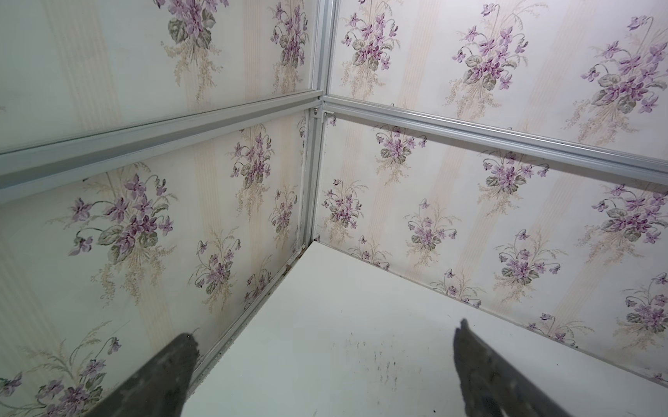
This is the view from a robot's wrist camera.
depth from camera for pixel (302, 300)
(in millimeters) About 596 millimeters
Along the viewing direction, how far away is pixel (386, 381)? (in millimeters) About 480 millimeters
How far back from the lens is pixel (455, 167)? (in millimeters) About 576 millimeters
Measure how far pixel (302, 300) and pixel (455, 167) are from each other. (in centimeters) About 43.7 centimeters
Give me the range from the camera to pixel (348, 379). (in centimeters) About 47.4 centimeters
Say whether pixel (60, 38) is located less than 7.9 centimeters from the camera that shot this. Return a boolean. False
